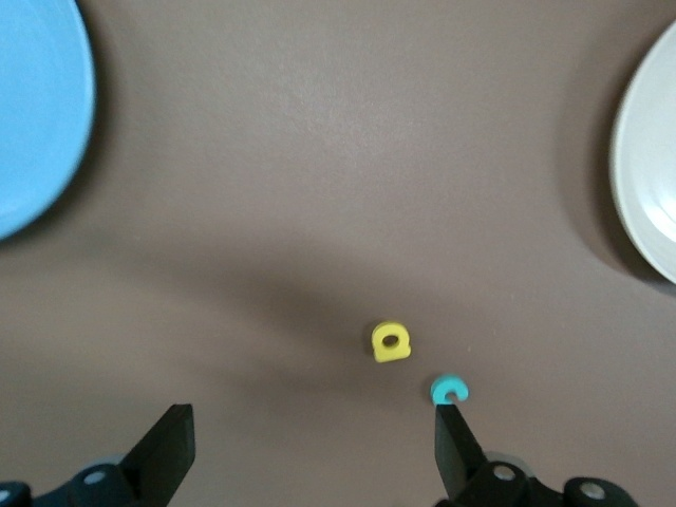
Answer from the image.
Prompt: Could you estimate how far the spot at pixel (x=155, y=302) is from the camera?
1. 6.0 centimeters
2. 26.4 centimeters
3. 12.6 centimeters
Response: 2

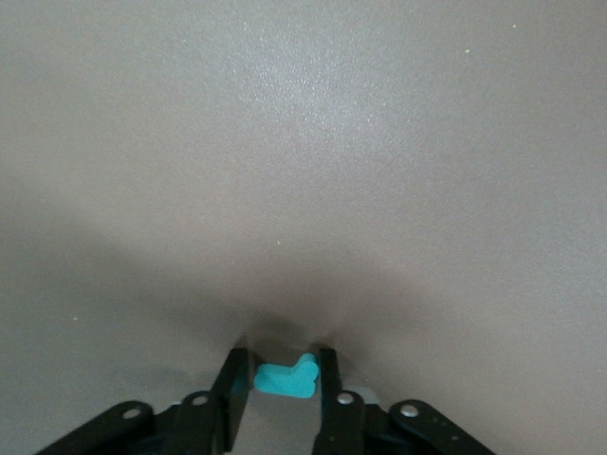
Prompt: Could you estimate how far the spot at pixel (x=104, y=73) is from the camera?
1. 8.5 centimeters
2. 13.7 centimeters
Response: 2

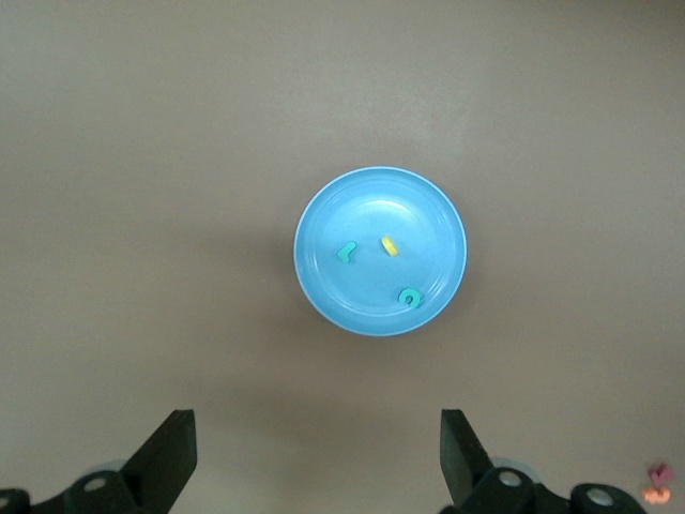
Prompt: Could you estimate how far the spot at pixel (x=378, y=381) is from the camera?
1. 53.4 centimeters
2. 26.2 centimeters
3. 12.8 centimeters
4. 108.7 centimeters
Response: 1

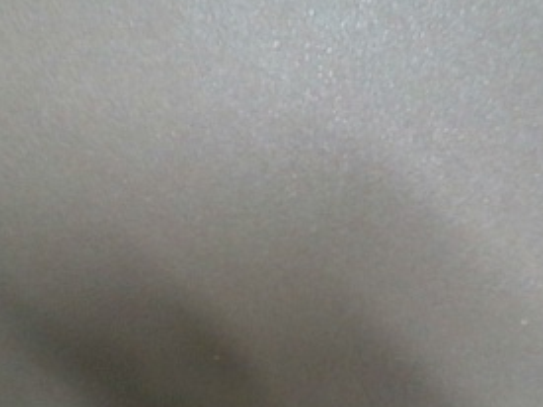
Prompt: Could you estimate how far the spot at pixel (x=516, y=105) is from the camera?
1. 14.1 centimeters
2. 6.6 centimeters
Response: 1

